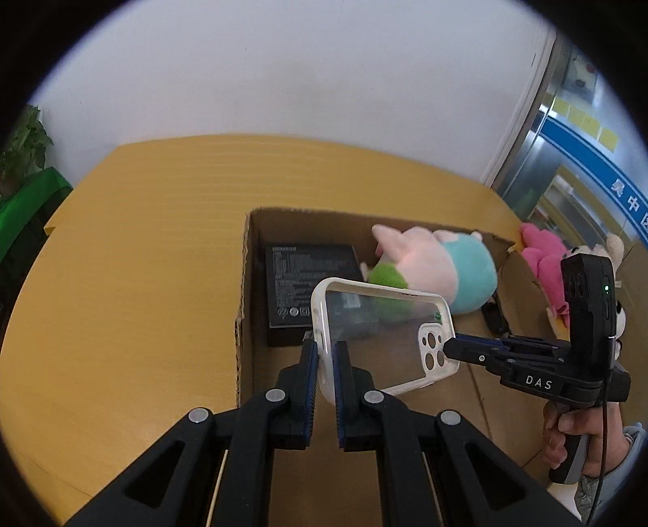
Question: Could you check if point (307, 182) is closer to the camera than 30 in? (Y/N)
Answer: Y

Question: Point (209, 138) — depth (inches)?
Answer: 20.9 in

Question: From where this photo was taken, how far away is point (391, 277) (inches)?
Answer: 9.0 in

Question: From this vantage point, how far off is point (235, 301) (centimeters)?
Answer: 25.9 cm

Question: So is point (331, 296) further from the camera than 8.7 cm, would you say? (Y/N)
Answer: Y

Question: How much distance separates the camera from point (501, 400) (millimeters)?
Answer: 233 mm

